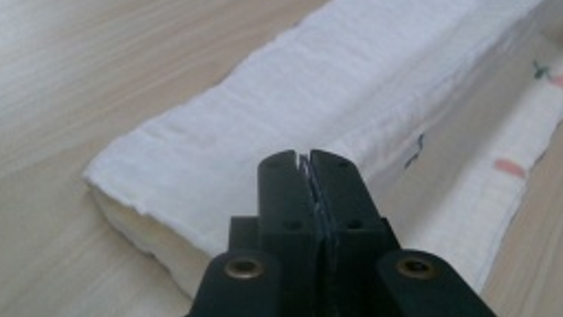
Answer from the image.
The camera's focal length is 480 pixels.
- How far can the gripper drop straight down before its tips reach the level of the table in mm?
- 70 millimeters
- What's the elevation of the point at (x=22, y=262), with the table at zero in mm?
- 0 millimeters
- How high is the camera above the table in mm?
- 161 millimeters
